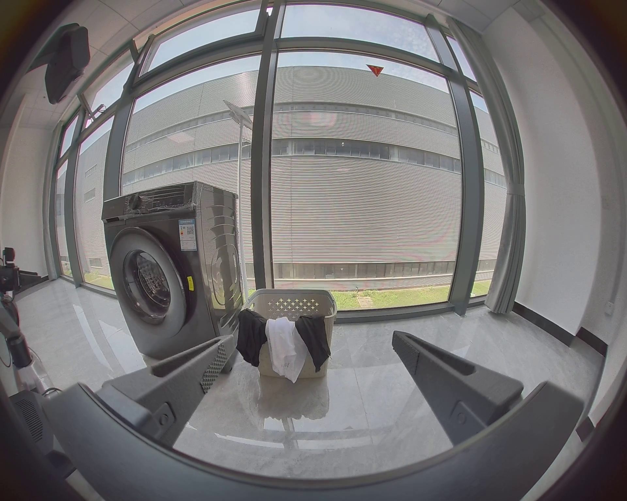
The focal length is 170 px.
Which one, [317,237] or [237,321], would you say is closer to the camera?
[237,321]

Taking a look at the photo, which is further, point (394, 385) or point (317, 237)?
point (317, 237)

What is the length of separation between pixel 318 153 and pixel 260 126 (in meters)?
0.374

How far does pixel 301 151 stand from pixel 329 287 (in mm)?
881

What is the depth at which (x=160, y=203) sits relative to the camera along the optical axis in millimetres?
467

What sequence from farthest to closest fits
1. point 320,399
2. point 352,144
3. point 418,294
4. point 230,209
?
point 418,294, point 352,144, point 230,209, point 320,399

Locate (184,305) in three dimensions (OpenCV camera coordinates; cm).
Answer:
(-48.5, 20.9, 52.9)

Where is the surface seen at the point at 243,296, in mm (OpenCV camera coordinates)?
(-439, 297, 1014)

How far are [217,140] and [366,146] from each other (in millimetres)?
986

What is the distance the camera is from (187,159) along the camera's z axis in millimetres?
951

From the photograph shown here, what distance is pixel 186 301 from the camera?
20.85 inches

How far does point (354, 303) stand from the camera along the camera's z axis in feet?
3.732

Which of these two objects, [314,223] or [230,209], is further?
[314,223]

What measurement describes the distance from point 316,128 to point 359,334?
51.33 inches

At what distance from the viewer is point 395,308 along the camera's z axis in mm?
1159

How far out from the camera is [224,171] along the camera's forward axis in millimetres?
974

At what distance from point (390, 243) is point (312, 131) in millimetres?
868

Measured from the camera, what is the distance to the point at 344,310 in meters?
1.145

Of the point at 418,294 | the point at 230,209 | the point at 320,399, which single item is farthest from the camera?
the point at 418,294

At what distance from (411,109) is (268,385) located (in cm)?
184.2

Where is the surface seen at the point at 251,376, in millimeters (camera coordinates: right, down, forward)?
(-285, 593, 653)

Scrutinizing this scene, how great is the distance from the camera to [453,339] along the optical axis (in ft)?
2.653

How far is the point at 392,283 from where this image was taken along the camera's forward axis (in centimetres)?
111.9
